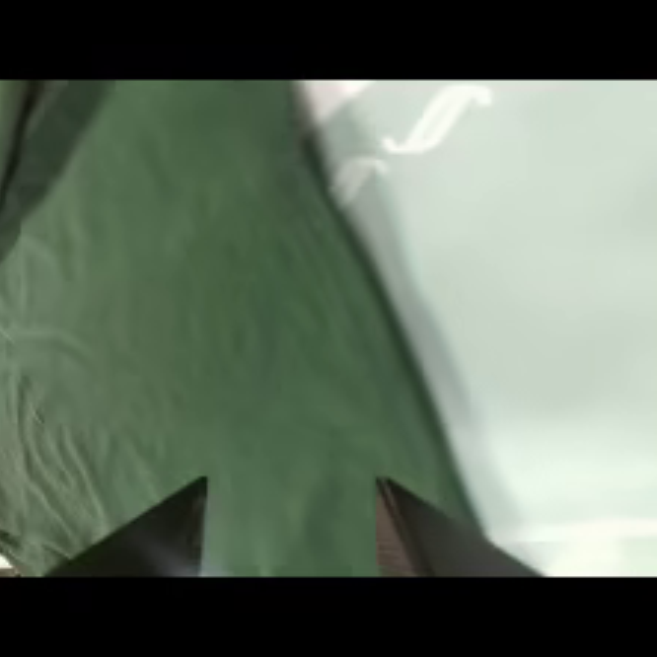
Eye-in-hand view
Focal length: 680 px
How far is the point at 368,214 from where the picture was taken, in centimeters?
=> About 20.9 cm
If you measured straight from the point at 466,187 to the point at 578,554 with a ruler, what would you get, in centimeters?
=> About 11.0 cm
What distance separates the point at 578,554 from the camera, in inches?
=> About 7.8 in
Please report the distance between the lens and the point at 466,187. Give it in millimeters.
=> About 184 mm
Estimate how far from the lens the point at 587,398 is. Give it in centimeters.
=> About 18.0 cm
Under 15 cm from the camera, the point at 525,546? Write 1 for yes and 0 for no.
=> 0
